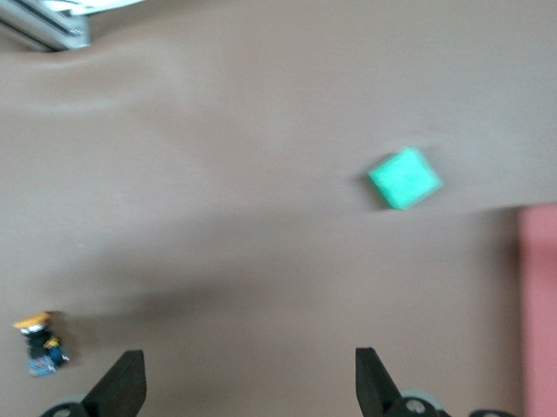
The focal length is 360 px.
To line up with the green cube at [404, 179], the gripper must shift right.
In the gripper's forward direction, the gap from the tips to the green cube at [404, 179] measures 21.2 cm.
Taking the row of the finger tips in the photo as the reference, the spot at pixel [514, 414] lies below it.
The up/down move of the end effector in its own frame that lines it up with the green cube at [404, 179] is 8.0 cm up.
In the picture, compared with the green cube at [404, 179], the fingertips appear lower.
